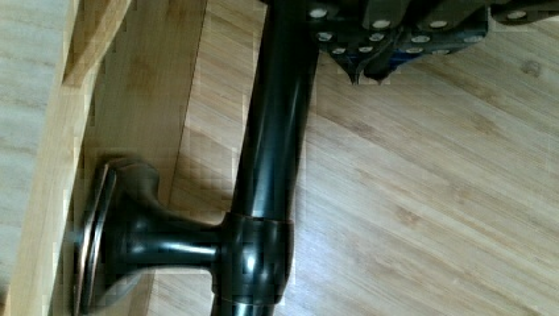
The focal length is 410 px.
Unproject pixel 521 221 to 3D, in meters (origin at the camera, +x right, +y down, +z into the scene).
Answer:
(0.112, 0.033, 0.195)

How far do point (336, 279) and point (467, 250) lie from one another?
0.064m

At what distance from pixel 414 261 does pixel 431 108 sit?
7.5cm

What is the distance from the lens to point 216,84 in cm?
20.8

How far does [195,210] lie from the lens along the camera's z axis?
0.671ft

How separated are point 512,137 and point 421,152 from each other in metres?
0.044

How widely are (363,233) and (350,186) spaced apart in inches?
0.94

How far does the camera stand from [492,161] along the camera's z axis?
0.645 feet

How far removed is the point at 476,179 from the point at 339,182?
0.066m

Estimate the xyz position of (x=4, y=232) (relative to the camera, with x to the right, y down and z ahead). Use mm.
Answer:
(-141, 39, 204)

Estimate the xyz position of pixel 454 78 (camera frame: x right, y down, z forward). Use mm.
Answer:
(82, -37, 200)

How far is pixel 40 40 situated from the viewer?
0.211 m

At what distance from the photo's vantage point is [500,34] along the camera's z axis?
7.90 inches

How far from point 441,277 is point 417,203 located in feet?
0.121

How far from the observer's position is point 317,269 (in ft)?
0.653

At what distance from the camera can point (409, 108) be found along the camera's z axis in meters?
0.200

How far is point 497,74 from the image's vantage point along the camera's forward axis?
0.199 m

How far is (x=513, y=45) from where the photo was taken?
20.0 centimetres
